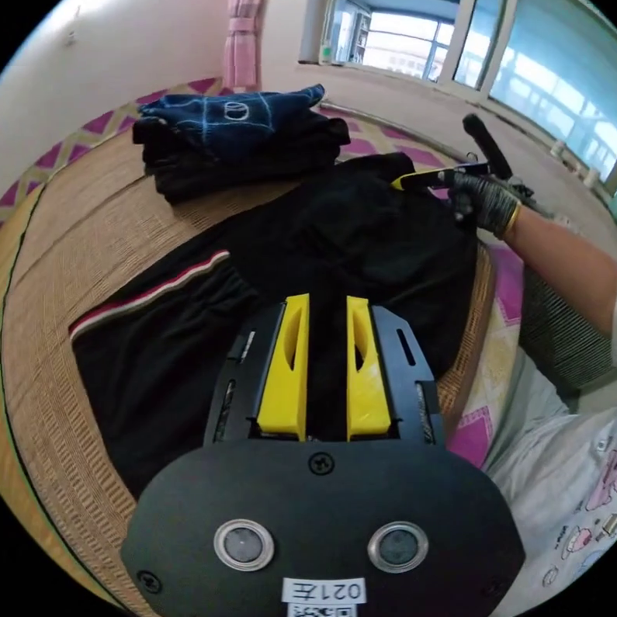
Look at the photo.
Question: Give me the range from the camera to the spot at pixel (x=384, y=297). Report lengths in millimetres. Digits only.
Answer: 260

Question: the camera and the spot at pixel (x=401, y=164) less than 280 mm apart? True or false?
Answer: False

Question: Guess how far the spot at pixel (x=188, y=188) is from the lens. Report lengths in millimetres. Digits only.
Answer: 361

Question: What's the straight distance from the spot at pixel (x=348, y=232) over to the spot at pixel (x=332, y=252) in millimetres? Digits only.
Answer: 47

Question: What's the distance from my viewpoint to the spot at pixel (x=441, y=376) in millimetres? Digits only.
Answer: 225

